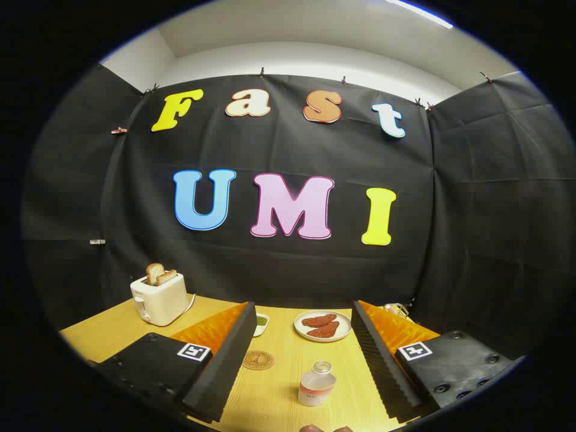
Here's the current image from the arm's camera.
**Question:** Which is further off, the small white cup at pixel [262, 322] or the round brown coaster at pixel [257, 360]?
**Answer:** the small white cup

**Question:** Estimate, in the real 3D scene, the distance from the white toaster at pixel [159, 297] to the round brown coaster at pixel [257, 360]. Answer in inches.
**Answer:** 13.7 inches

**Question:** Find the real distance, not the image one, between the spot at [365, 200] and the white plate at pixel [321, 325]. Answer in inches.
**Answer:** 24.2 inches

